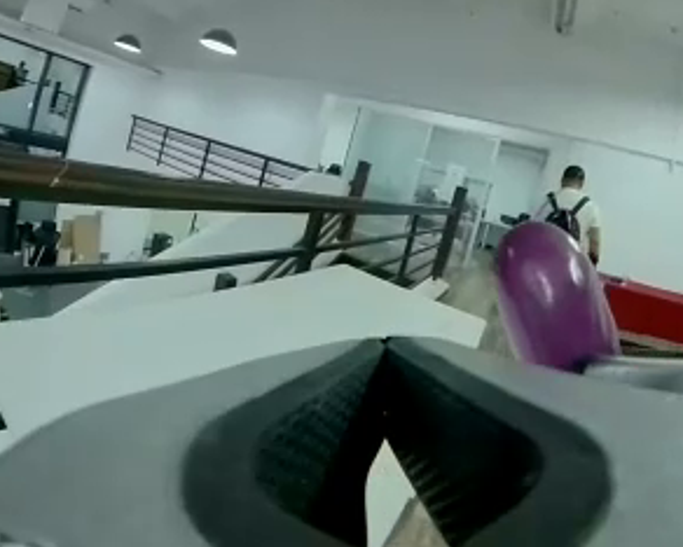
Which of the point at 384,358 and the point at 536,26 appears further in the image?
the point at 536,26

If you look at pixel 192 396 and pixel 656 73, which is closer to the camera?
pixel 192 396

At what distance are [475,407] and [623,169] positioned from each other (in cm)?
452.9

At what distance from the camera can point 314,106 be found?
4.448 metres

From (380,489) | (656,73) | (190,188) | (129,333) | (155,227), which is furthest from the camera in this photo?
(155,227)

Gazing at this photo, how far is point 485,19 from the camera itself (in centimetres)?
321.7

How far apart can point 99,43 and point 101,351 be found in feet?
21.267

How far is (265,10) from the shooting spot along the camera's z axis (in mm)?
4185

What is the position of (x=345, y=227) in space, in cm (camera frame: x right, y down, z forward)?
(3.8, -56.1, 441.7)

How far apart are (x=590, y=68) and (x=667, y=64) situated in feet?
3.128

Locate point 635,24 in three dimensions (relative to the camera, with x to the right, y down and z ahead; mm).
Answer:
(3170, -2501, 2366)

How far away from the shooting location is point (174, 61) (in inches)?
195.21

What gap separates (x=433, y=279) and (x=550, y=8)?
3.455 metres

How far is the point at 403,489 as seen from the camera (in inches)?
18.45

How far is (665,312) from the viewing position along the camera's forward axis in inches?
101.10

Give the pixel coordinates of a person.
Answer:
(567,209)

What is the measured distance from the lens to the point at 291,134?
4.735 meters

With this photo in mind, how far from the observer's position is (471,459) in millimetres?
81
